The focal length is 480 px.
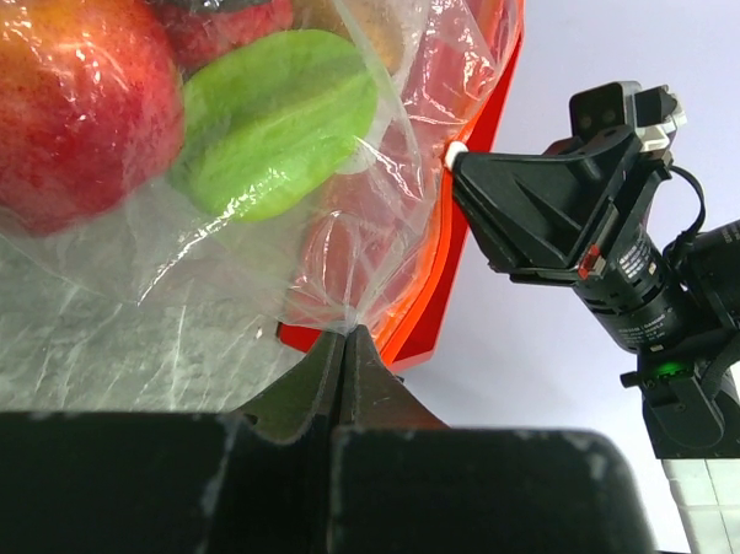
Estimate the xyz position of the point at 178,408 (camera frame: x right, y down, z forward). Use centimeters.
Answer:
(-12.6, 8.7, 31.6)

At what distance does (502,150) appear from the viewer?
799 millimetres

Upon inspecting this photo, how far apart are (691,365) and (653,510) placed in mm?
474

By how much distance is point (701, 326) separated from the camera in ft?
0.990

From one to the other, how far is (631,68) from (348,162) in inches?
30.01

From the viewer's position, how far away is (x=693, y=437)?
1.002 ft

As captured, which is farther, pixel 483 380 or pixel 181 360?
pixel 483 380

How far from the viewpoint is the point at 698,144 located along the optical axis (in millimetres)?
702

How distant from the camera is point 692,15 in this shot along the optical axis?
0.716 m

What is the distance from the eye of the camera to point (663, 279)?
0.967ft

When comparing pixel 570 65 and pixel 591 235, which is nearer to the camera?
pixel 591 235

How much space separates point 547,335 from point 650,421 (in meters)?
0.441

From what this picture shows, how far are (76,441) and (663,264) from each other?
0.331 meters

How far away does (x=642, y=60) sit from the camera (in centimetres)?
73.6

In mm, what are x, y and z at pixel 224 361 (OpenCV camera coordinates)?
(-106, 61, 348)

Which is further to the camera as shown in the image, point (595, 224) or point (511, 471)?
point (595, 224)

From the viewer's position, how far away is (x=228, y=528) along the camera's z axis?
0.121 feet
